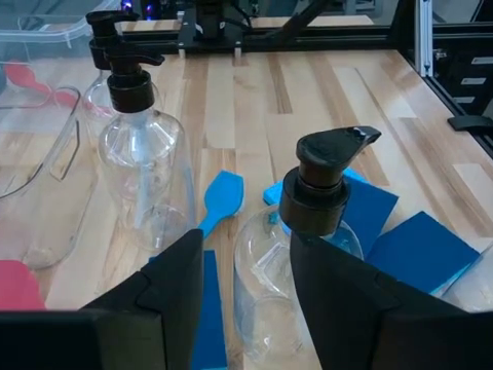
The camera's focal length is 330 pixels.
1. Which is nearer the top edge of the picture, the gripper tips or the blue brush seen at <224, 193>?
The blue brush seen at <224, 193>.
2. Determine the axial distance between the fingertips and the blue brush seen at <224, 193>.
Roughly 218 millimetres.
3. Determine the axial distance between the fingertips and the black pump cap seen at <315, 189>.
Roughly 36 millimetres.
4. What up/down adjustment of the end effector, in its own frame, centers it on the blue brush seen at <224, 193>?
Down: 65 millimetres.
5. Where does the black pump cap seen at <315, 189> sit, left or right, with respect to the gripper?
Right.
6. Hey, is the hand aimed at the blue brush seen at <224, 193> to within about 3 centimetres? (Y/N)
N.
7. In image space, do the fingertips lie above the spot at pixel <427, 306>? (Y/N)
Y.
